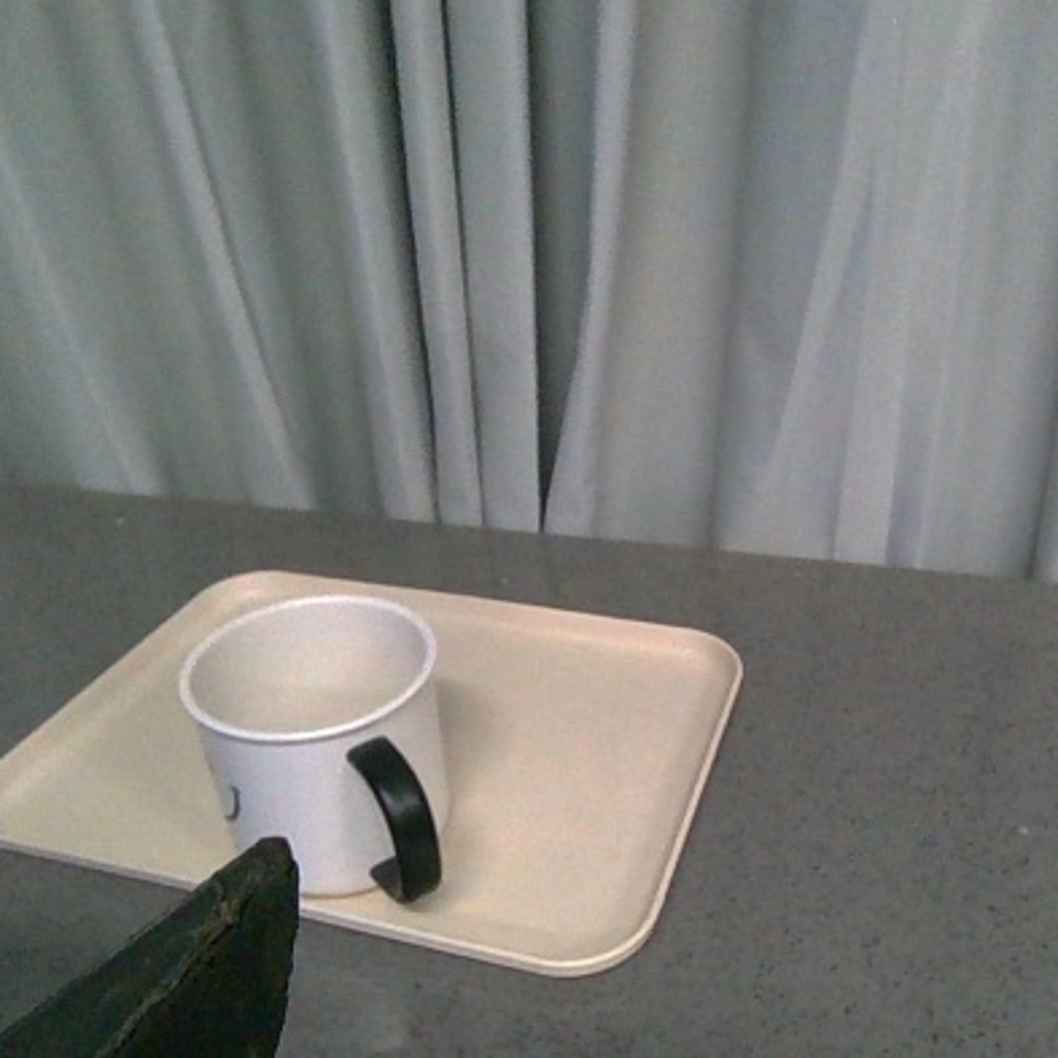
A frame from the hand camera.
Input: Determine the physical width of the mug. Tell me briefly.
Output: About 8.5 cm, judging by the image.
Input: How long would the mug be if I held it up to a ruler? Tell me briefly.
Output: Around 11.9 cm long.
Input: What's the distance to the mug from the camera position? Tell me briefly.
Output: It's roughly 45.8 cm from the lens.
